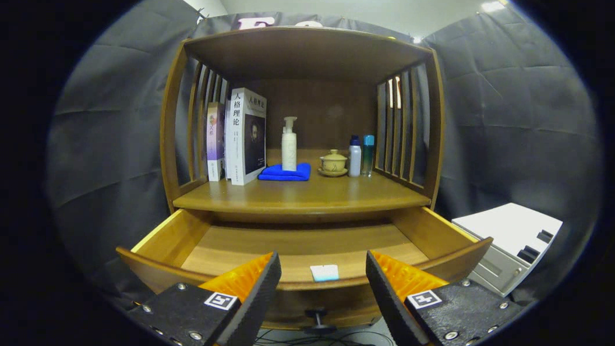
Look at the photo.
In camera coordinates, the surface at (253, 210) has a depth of 33.3cm.
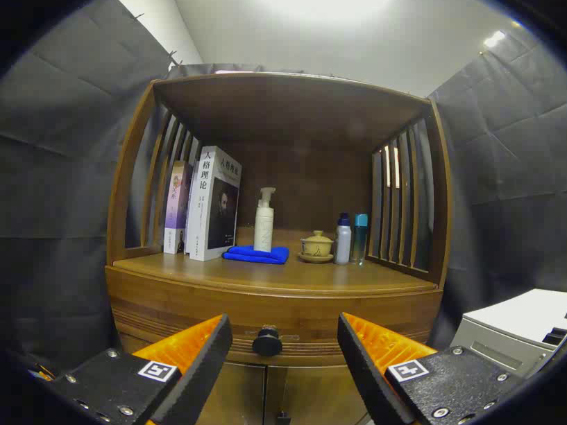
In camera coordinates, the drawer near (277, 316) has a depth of 32.2cm.
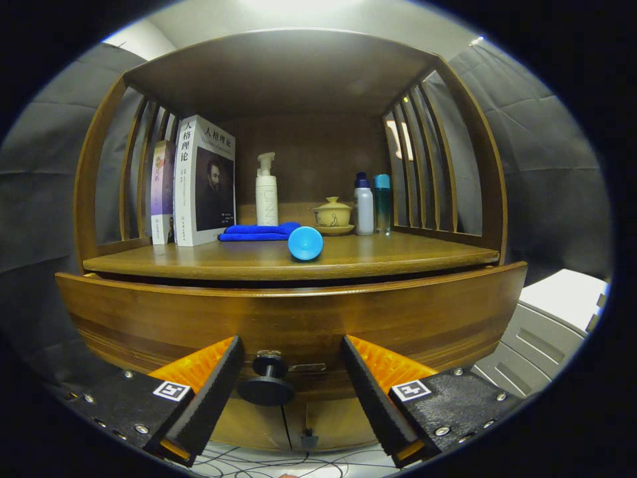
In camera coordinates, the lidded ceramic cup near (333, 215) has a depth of 41.3cm.
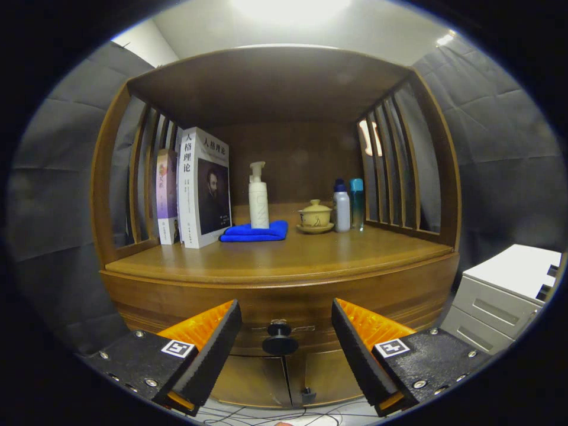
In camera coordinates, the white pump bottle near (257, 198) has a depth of 54.1cm.
